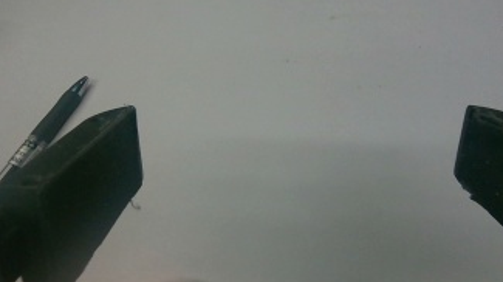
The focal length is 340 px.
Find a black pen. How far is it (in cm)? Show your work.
Position in the image: (48, 127)
Edges: (12, 171), (87, 81)
Size in pixels = sqrt((87 - 12)**2 + (171 - 81)**2) = 117 px
Actual size ~ 7.5 cm
Distance = focal length * actual size / size in pixels = 340 * 7.5 / 117 = 21.8 cm
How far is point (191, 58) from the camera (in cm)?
24.9
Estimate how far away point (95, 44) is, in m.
0.28
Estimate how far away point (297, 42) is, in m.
0.24
